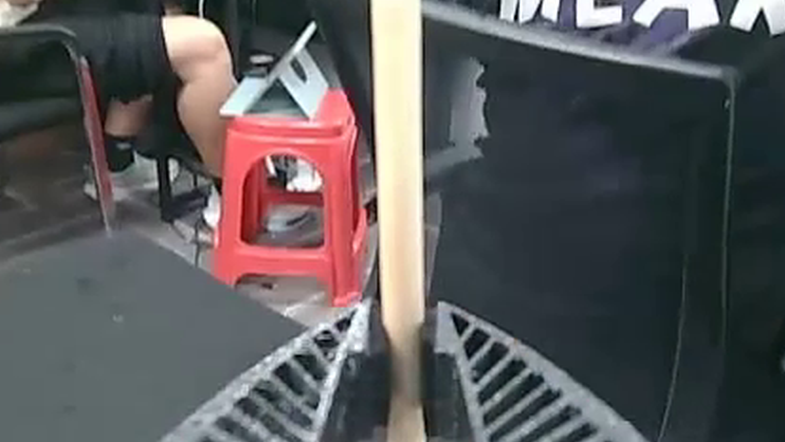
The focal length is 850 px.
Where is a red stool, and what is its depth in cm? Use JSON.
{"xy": [323, 143], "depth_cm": 166.0}
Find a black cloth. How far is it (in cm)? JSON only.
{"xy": [120, 38], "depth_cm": 173.0}
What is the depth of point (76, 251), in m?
0.64
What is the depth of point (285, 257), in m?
1.67
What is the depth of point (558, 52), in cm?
66.4
